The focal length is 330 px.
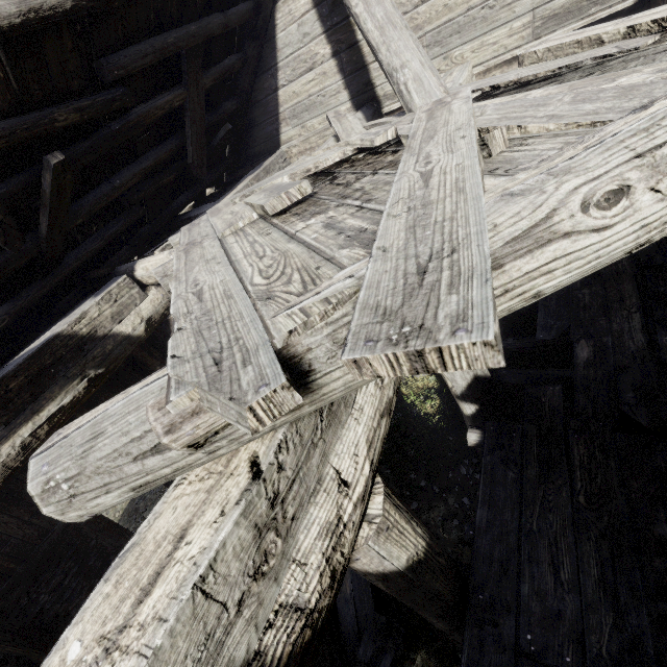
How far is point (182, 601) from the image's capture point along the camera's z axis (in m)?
1.01

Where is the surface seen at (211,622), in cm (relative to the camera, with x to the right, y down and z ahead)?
(-39, 93, 108)

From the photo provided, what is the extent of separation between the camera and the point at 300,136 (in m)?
7.26

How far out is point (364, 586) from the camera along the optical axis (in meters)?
6.01

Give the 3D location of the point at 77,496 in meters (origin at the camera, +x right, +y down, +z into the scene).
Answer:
(-1.01, 0.64, 1.32)

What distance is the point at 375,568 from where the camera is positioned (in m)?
1.93

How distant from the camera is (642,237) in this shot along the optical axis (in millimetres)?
1051

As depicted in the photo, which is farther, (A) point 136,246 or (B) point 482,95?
(A) point 136,246

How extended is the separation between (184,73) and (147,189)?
1.84 metres

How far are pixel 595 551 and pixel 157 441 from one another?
3633 mm

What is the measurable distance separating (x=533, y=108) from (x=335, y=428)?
2.00 metres

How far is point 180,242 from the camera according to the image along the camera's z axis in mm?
3480

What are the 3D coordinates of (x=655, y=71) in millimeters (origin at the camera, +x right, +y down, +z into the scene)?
(1531, -1248, 1588)

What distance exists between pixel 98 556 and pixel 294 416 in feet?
26.8

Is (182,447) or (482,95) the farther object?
(482,95)

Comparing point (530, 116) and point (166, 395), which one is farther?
point (530, 116)

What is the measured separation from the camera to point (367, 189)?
2.11 m

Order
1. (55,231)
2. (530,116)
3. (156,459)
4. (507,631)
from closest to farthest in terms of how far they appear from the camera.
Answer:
(156,459), (530,116), (507,631), (55,231)

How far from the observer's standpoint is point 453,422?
261 inches

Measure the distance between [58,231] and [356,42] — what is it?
5.57 m

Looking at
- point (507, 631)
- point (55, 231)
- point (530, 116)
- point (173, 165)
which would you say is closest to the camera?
point (530, 116)

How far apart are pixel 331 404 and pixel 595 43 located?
337 centimetres

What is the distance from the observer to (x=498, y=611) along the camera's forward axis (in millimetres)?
2887
